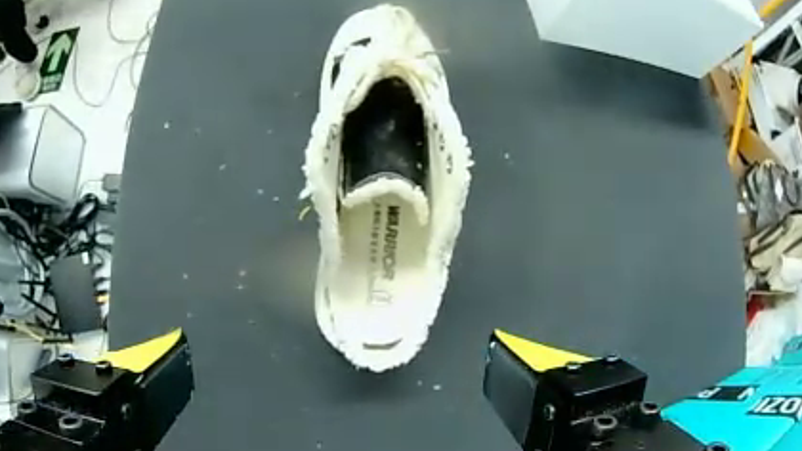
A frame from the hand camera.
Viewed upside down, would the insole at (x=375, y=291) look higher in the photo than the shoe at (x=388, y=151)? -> Yes.
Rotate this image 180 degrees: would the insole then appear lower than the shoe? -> No.
